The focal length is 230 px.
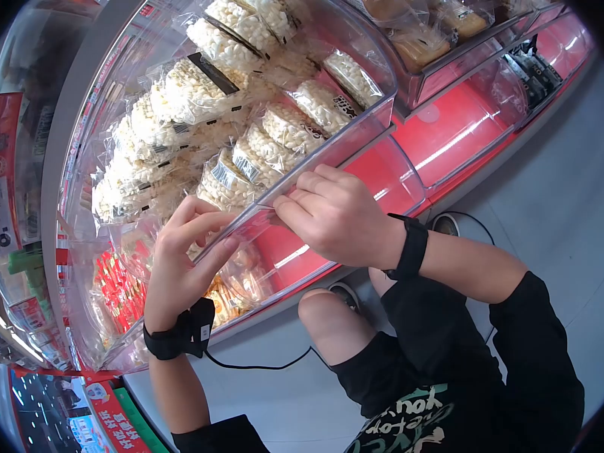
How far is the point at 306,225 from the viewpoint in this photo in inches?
6.97

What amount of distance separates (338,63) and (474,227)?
0.678m

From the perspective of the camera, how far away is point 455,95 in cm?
34.1

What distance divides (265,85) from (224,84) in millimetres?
58

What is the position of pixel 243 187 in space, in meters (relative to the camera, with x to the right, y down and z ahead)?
(-0.056, -0.038, 0.217)

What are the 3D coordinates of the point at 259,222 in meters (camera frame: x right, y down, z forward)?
(-0.042, -0.004, 0.226)

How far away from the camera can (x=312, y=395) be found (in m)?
0.922

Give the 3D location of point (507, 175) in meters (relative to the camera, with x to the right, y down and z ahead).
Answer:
(0.687, -0.172, 0.527)

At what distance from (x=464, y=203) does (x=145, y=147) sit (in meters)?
0.780

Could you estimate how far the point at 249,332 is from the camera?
88.8cm

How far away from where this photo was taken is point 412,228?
20.0 centimetres

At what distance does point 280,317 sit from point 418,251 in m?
0.778

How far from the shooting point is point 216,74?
0.168 m

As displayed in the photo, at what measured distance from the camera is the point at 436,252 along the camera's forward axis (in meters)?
0.194

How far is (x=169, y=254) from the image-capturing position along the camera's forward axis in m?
0.173

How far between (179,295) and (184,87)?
7.14 inches

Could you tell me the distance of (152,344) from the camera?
6.82 inches
